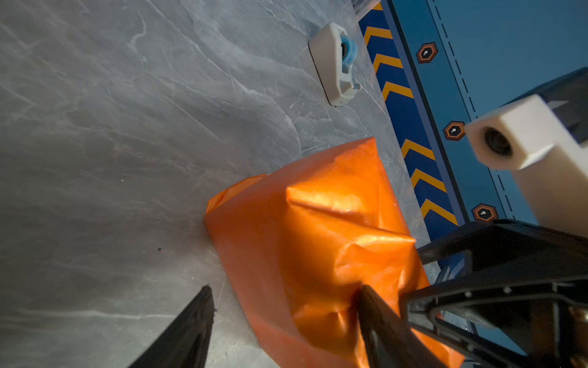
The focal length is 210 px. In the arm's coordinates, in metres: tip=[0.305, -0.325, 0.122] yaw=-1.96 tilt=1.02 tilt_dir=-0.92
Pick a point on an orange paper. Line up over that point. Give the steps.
Orange paper: at (309, 230)
Going straight down, the gripper lands at: (202, 283)
Gap right in the image ~ -0.002 m
Gap up in the image ~ 0.027 m
Image right, in the arm's axes = (cos(yaw), sin(yaw)) = (cos(-1.96), sin(-1.96)) = (-0.379, -0.925)
Image up, in the arm's axes = (-sin(yaw), cos(yaw)) = (0.925, -0.379)
Move = gap right * image right + gap up * image up = -0.002 * (-0.379, -0.925) + 0.027 * (0.925, -0.379) = (0.026, -0.008) m
Goal = tip + move = (0.305, -0.325) + (0.026, -0.008) = (0.331, -0.333) m
Length of the move = sqrt(0.026**2 + (-0.008)**2) = 0.027 m
Lined up before the move (within 0.02 m)? 0.027 >= 0.02, so no
